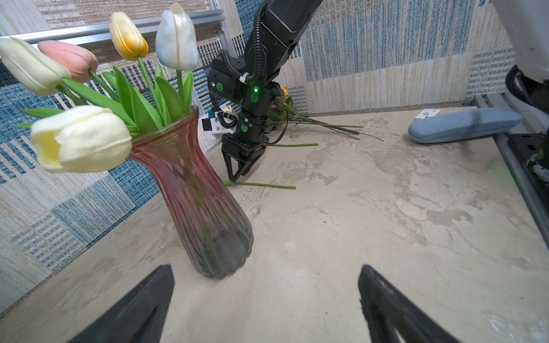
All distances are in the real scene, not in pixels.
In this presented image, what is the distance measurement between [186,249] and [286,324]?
152 mm

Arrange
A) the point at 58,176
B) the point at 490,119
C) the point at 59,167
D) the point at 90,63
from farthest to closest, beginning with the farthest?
the point at 58,176
the point at 490,119
the point at 90,63
the point at 59,167

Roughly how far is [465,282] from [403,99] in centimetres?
51.1

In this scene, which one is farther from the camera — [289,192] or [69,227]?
[69,227]

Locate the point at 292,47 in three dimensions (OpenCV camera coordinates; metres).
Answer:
(0.044, -0.169, 0.293)

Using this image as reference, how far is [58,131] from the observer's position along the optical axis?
0.09m

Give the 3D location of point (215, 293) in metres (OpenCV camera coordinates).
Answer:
(-0.067, 0.167, 0.269)

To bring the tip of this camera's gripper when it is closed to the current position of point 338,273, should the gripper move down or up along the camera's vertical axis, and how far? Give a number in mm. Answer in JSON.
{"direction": "down", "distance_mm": 76}

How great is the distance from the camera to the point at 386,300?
3.03 inches

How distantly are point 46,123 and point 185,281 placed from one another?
0.916 ft

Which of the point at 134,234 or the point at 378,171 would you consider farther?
the point at 134,234

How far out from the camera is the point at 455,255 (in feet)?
0.73

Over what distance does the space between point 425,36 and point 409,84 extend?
107 millimetres

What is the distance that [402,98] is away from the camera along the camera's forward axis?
566 millimetres

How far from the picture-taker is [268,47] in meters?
0.29

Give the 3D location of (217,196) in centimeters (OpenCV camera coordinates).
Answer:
(-6.1, 3.8, 25.3)

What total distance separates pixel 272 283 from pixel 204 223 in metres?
0.12

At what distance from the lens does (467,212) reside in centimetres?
25.6

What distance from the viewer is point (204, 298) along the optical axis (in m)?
0.27

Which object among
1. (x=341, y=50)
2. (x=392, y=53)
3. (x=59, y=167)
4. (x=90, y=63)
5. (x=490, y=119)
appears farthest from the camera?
(x=341, y=50)

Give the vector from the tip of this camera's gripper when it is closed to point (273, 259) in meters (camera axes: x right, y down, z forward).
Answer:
(0.016, 0.079, 0.190)

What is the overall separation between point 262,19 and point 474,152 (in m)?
0.41

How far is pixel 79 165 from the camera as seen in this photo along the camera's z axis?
100 millimetres

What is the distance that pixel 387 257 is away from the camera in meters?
0.24

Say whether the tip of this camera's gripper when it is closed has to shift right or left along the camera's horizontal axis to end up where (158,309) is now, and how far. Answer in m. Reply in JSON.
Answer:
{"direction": "left", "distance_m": 0.043}

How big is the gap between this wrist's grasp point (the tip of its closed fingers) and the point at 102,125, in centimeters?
11.3
